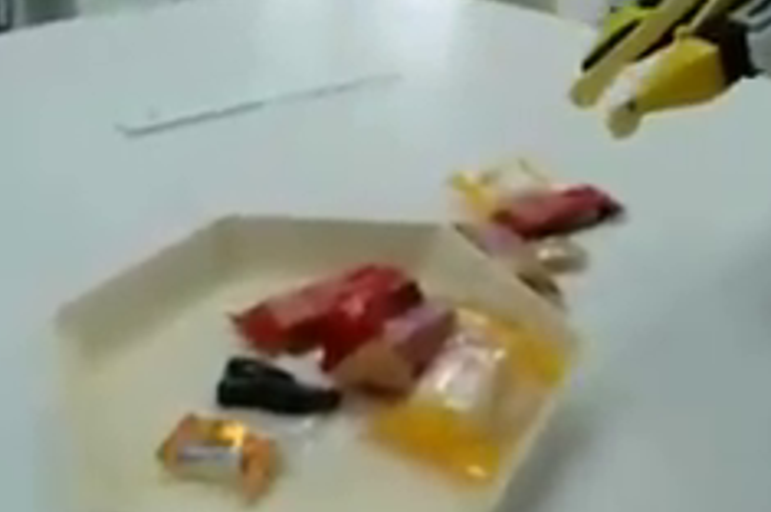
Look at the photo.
Give me the range from the camera to the cream hexagonal tray @ 145,339. I need it in cm. Digits only.
Answer: 30.4
Any idea how wide the yellow packet @ 474,405 is, in cm? Digits only.
Answer: 4.4
How far back from the lens is the yellow packet @ 474,405, in cm? Digits only.
Answer: 24.6
